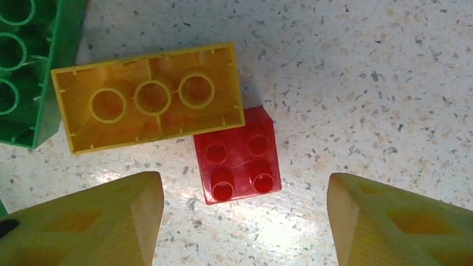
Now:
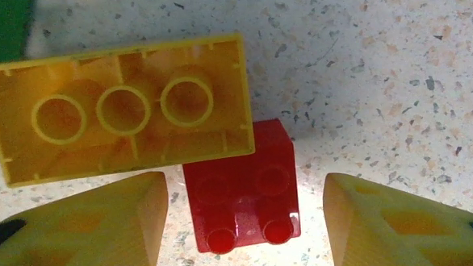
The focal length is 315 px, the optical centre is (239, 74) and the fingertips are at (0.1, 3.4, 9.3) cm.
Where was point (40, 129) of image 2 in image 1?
[94, 112]
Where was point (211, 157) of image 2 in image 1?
[214, 129]
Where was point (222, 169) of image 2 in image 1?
[222, 138]
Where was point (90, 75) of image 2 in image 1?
[129, 73]
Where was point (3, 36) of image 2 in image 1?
[64, 50]
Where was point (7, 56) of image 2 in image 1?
[65, 63]
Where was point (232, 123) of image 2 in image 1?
[228, 105]
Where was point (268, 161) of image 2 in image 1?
[255, 131]
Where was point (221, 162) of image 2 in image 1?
[221, 132]
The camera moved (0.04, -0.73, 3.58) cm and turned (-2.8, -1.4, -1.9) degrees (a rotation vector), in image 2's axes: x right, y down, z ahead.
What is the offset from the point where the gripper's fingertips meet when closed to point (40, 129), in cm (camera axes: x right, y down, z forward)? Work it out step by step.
Same point in image 1: (94, 112)
Lens distortion: small
With the camera's turn undone = (94, 112) rotated by (2.8, 1.4, 1.9) degrees = (103, 92)
Parallax in x = 103 − 40 = 63 px
Pixels from centre = 103 − 239 = -136 px
Depth = (focal length × move right − pixels from centre × move ahead) / parallax = (315 × 0.04 − (-136) × 3.58) / 63 = (12.6 − (-486.88)) / 63 = 499.48 / 63 = 7.9 cm
Right of the camera = (x − centre x) × depth / focal length = (40 − 239) × 7.9 / 315 = -5.0 cm
Down from the camera = (y − centre y) × depth / focal length = (129 − 74) × 7.9 / 315 = 1.4 cm
Offset = (right, down, depth) − fingertips = (-5.0, 1.4, 7.9) − (0.1, 3.4, 9.3) = (-5.1, -2.0, -1.4) cm
Between the fingers? no
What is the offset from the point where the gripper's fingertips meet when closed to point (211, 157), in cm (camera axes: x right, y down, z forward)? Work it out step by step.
Same point in image 1: (214, 129)
Lens distortion: small
With the camera's turn undone = (214, 129) rotated by (2.8, 1.4, 1.9) degrees = (220, 112)
Parallax in y = 112 − 157 = -45 px
Pixels from centre = 112 − 74 = 38 px
Depth = (focal length × move down − pixels from centre × move ahead) / parallax = (315 × (-0.73) − 38 × 3.58) / (-45) = (-229.95 − 136.04) / (-45) = -365.99 / (-45) = 8.1 cm
Right of the camera = (x − centre x) × depth / focal length = (211 − 239) × 8.1 / 315 = -0.7 cm
Down from the camera = (y − centre y) × depth / focal length = (157 − 74) × 8.1 / 315 = 2.1 cm
Offset = (right, down, depth) − fingertips = (-0.7, 2.1, 8.1) − (0.1, 3.4, 9.3) = (-0.8, -1.3, -1.2) cm
Between the fingers? maybe
